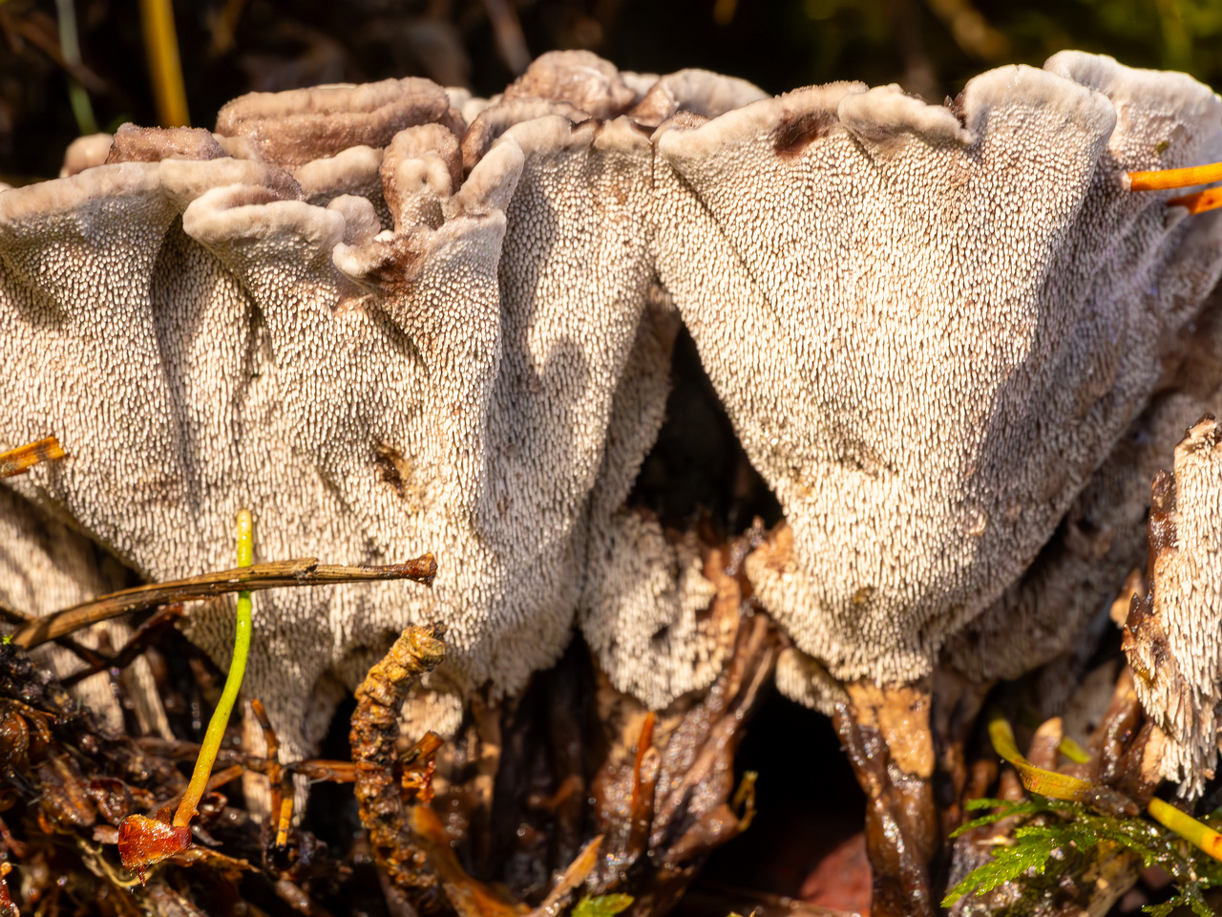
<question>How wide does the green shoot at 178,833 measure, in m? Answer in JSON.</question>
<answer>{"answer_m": 0.001}</answer>
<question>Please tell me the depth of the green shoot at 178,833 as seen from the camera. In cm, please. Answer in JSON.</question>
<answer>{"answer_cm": 8.3}</answer>
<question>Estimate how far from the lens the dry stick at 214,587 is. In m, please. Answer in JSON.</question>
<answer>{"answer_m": 0.089}</answer>
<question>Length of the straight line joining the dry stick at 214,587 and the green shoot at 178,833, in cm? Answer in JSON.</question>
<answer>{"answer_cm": 1.5}</answer>
